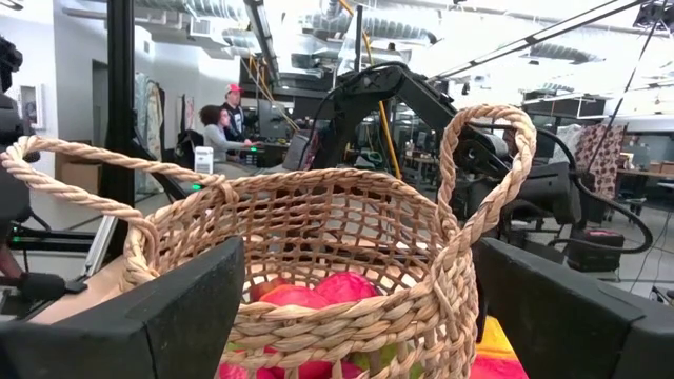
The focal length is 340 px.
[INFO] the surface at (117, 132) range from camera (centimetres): 65.9
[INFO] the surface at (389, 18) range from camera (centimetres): 467.8
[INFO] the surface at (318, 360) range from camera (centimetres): 15.2
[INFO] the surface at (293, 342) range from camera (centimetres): 15.1
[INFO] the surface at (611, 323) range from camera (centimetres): 6.0
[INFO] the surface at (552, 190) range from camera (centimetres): 40.8
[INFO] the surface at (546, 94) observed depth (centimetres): 545.5
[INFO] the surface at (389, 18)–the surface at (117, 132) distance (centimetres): 476.4
